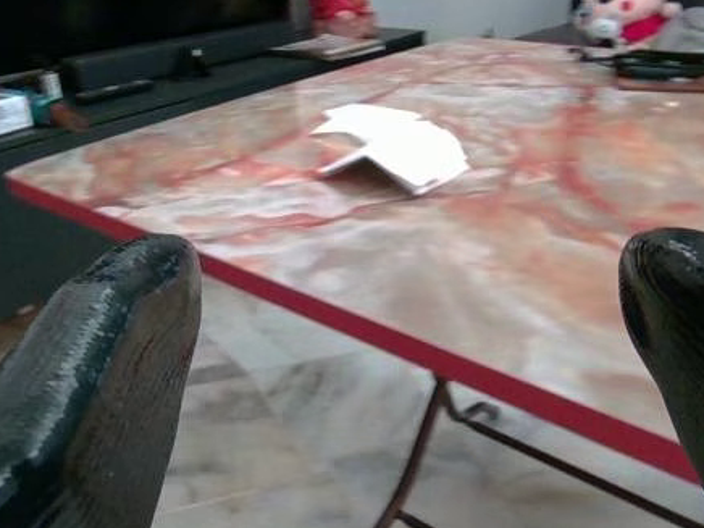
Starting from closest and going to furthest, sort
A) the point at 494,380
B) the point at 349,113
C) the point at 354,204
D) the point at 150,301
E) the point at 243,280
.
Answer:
the point at 150,301 → the point at 494,380 → the point at 243,280 → the point at 354,204 → the point at 349,113

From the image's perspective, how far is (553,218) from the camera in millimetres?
462

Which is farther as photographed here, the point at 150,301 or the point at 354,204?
the point at 354,204

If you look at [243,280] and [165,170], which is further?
[165,170]

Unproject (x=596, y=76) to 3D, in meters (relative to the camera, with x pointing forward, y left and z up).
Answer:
(0.877, -0.320, 0.247)

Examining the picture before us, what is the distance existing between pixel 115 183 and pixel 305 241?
0.206 metres

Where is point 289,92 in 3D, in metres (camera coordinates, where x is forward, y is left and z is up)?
(0.833, 0.082, 0.218)

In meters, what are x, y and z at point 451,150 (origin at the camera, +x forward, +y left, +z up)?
(0.536, -0.079, 0.092)

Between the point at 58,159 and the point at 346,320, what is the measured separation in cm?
39.0

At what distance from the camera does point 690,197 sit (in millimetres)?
493

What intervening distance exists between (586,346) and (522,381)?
0.047 meters

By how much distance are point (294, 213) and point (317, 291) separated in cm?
11.6

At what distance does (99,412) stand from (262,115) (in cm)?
70.3

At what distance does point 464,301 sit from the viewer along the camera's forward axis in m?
0.365

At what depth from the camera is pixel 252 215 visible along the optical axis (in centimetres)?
47.8

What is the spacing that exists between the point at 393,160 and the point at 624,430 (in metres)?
0.287

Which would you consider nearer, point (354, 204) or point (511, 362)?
point (511, 362)

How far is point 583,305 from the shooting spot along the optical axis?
0.360 meters

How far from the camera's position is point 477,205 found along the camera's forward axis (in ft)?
1.590

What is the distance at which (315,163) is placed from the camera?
0.575m

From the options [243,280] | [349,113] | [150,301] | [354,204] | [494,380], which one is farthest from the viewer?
[349,113]

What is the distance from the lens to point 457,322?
34.7 cm

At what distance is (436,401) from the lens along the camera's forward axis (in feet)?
3.091
